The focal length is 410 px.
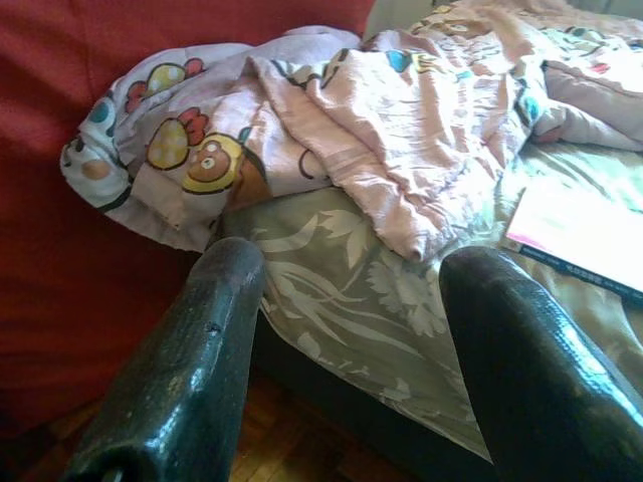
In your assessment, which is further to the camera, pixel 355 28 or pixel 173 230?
pixel 355 28

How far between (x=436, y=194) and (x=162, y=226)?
1.103 feet

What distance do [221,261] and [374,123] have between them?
392 millimetres

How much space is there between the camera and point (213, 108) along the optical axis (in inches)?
19.06

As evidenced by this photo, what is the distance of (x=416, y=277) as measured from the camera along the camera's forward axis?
0.398 meters

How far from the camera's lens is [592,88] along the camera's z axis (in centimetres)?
57.0

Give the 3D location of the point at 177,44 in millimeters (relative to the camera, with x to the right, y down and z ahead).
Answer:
(-199, -280, 566)

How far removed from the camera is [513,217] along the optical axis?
1.360ft

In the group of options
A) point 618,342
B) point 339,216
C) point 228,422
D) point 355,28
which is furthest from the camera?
point 355,28

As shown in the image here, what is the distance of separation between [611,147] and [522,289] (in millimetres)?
645

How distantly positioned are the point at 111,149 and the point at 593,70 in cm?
89.4

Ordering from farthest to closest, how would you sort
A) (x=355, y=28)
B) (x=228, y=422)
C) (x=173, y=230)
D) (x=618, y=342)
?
(x=355, y=28) > (x=173, y=230) > (x=618, y=342) > (x=228, y=422)

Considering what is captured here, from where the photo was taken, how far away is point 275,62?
0.536 metres

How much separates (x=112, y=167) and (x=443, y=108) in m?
0.403

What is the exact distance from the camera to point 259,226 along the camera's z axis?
1.583ft

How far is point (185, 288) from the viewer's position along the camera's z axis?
0.077 m

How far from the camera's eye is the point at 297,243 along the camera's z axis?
46.1 centimetres

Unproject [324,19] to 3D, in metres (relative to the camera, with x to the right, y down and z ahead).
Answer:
(0.009, -0.417, 0.748)

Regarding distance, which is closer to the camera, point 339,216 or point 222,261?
point 222,261

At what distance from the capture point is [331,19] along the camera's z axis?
76.1 centimetres

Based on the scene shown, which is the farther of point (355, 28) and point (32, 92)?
point (355, 28)

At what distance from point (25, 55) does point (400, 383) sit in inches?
20.77

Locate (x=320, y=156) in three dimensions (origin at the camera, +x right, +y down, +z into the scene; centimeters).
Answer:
(0.1, -9.5, 43.9)
